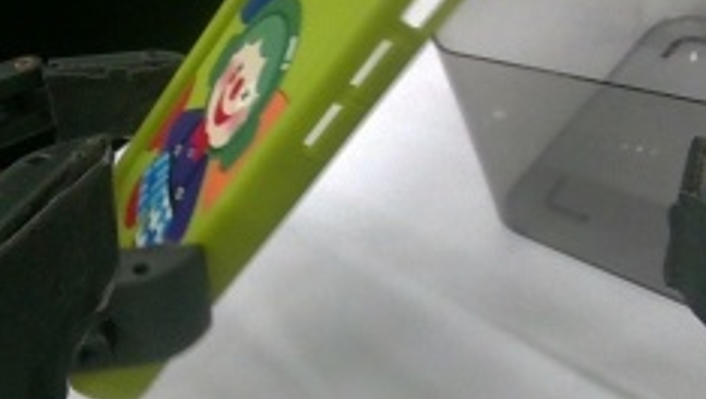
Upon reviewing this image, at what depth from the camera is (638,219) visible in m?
0.222

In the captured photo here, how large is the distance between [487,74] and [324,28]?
0.111 m

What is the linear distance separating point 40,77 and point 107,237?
109 mm

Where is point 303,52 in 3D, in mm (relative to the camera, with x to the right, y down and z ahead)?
(-10, -29, 125)

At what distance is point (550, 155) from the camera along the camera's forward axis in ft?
0.758

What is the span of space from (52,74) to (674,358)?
0.708ft

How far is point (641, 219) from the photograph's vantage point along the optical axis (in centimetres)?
22.1

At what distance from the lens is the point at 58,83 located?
0.575 ft

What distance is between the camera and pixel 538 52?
0.288 metres

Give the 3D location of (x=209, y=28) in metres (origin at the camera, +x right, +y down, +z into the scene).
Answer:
(-0.039, -0.046, 0.173)

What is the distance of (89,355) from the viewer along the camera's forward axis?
122mm

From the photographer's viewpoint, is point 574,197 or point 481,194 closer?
point 574,197

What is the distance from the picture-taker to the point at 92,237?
81mm

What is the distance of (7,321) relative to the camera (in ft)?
0.210

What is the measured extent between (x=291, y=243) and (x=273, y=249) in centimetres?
1.1

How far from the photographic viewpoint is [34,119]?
0.175 m

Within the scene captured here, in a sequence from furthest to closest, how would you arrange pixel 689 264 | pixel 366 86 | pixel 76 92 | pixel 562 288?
pixel 562 288 > pixel 76 92 > pixel 366 86 > pixel 689 264

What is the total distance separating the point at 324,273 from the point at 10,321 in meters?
0.252

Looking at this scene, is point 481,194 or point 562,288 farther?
point 481,194

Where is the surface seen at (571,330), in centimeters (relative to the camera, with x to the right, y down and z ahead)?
(8.0, 4.7, 25.0)

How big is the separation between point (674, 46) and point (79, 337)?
1.091 feet

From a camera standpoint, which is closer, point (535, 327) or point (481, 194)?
point (535, 327)

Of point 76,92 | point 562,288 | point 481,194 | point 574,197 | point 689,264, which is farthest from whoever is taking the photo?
point 481,194
